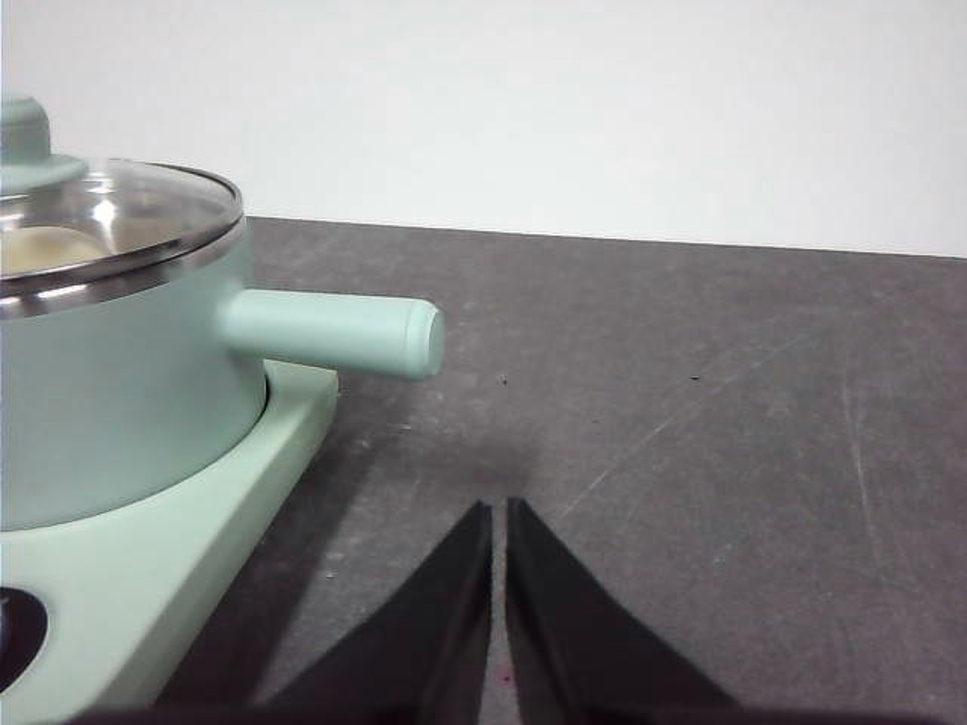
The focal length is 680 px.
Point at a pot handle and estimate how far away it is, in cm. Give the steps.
Position in the image: (387, 336)
Edges: (222, 319), (443, 342)
Apparent size = √((443 - 222)² + (342 - 319)²) = 222 px
True size ≈ 8.4 cm
Distance from the camera = focal length · true size / apparent size = 680 · 8.4 / 222 = 25.7 cm
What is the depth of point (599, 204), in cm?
70.5
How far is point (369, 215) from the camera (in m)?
0.742
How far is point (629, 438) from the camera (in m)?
0.395
